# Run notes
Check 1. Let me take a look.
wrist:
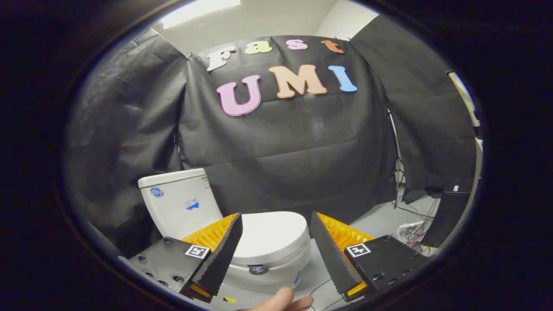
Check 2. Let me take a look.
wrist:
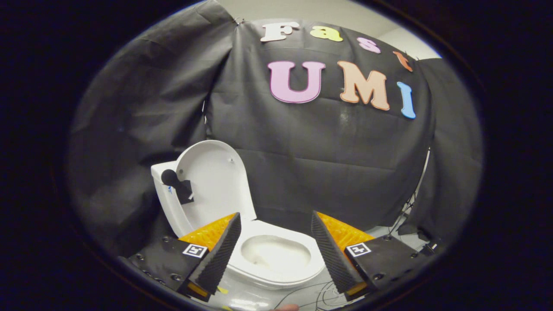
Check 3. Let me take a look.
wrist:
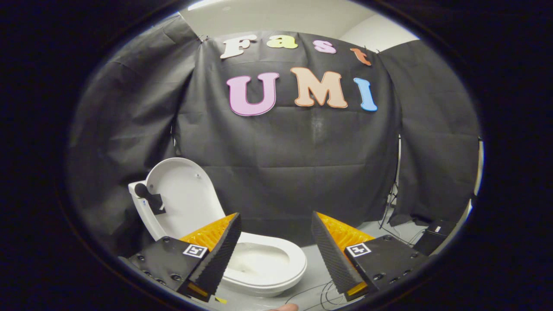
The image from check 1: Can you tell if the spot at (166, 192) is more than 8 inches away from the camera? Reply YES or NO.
YES

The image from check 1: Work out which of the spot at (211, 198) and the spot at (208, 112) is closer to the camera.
Between the spot at (211, 198) and the spot at (208, 112), the one closer to the camera is the spot at (211, 198).

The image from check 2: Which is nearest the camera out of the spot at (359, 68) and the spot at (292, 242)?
When the spot at (359, 68) and the spot at (292, 242) are compared by distance to the camera, the closer is the spot at (292, 242).

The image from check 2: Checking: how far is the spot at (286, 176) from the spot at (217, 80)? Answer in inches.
distance from the spot at (286, 176) to the spot at (217, 80) is roughly 31.4 inches

